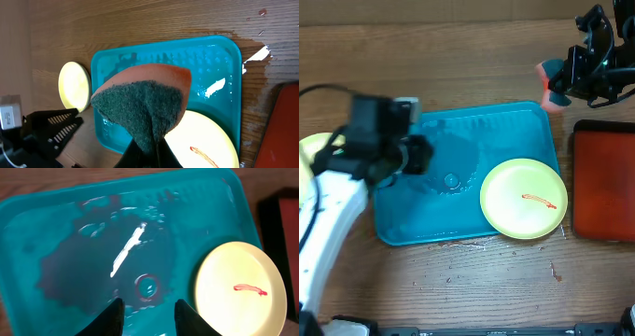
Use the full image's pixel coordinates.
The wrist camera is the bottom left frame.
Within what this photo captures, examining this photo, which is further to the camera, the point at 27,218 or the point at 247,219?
the point at 247,219

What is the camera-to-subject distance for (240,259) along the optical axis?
0.282m

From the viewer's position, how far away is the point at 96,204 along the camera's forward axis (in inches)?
8.95

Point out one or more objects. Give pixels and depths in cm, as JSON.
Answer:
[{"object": "wet teal tray", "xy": [47, 238], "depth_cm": 20.5}]

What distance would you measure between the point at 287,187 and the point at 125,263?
16.79 inches

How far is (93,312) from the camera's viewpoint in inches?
8.41

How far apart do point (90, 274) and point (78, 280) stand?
0.057 ft

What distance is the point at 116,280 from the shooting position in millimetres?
227

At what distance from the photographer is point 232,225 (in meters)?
0.299

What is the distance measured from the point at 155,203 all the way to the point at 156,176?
44mm

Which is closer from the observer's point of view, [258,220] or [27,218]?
[27,218]

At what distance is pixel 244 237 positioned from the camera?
0.997 ft

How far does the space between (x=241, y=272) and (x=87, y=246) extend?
27.2cm

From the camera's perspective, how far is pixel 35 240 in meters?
0.201

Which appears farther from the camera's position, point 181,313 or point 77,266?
point 77,266

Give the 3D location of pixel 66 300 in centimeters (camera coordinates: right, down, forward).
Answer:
(-11.4, 6.6, 20.5)

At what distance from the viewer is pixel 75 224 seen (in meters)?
0.216

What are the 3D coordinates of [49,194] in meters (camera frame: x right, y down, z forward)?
(-0.132, -0.076, 0.198)
